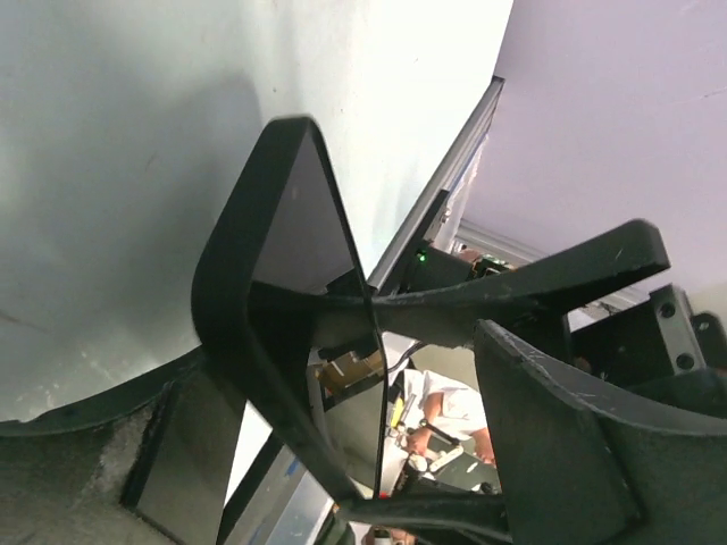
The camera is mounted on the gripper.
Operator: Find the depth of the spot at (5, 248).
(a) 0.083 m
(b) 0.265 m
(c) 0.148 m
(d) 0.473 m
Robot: a
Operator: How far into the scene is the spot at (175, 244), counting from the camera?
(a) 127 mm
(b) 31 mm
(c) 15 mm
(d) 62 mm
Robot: a
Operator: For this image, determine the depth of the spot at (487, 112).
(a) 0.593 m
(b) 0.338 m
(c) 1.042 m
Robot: a
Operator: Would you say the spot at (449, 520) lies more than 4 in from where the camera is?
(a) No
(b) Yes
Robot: b
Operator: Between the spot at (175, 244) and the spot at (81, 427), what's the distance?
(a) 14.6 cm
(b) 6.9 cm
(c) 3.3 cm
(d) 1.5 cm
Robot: b
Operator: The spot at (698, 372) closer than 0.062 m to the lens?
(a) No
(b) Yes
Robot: a
